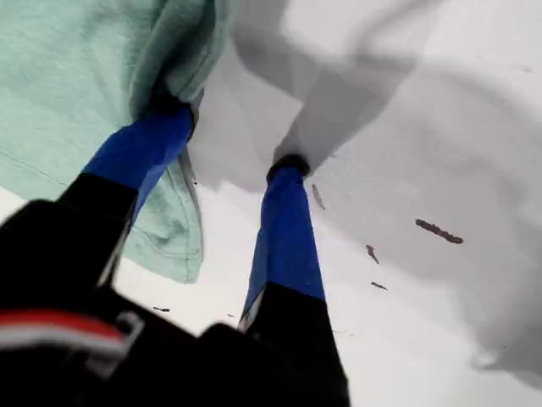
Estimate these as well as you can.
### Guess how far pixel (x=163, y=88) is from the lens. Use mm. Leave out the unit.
137

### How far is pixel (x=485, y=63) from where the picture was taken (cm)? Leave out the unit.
10.5

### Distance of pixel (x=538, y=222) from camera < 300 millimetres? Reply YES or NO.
YES

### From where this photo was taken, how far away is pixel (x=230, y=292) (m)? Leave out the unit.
0.202

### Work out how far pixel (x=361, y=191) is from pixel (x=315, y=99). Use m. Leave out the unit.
0.035

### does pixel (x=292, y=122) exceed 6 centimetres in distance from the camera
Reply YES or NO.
YES

